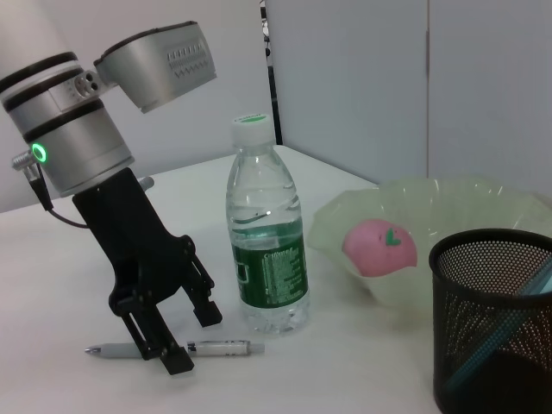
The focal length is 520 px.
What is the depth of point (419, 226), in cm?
55.8
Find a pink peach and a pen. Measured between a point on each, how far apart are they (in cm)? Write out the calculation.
Pink peach: pixel (379, 247), depth ≈ 45.4 cm
Pen: pixel (219, 348), depth ≈ 41.8 cm
Offset across the image ≈ 15.6 cm
Depth offset = 45.4 - 41.8 = 3.6 cm
Total distance = sqrt(offset across the image^2 + depth offset^2) = sqrt(15.6^2 + 3.6^2) = 16.0 cm
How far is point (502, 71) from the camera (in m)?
0.497
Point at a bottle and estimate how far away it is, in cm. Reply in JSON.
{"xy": [266, 259], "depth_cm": 40.4}
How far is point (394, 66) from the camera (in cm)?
63.3
